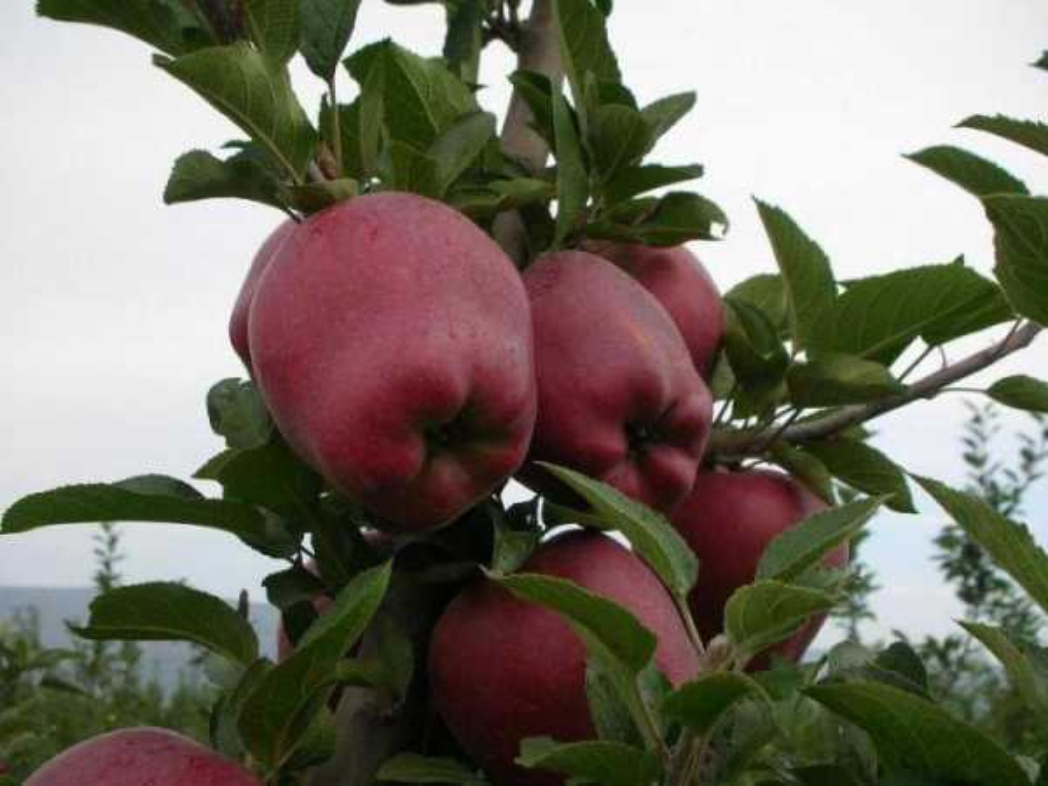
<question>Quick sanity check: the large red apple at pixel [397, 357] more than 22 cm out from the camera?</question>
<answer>Yes</answer>
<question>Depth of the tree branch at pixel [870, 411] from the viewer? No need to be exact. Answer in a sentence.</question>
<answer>Judging by eye, the tree branch at pixel [870, 411] is 67 cm from the camera.</answer>
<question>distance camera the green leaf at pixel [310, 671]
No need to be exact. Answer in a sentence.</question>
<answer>In camera coordinates, the green leaf at pixel [310, 671] has a depth of 55 cm.</answer>
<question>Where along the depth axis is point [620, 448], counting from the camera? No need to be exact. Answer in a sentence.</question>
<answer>The range from the camera to point [620, 448] is 61 cm.</answer>
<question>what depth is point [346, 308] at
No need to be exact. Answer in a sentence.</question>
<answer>From the viewpoint of this photo, point [346, 308] is 55 cm away.</answer>
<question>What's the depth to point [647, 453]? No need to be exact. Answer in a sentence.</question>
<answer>The depth of point [647, 453] is 62 cm.</answer>
